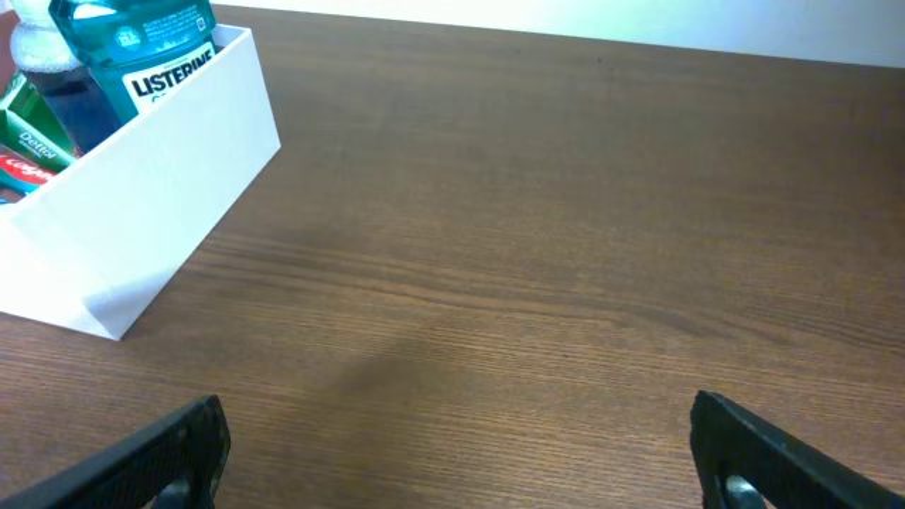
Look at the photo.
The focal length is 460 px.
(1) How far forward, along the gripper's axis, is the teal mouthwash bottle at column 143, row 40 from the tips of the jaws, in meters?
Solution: 0.196 m
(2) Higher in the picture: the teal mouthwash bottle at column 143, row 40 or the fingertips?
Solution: the teal mouthwash bottle at column 143, row 40
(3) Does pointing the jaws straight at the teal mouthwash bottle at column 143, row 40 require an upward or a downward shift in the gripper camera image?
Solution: up
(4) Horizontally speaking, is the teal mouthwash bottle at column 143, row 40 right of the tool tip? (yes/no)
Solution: no
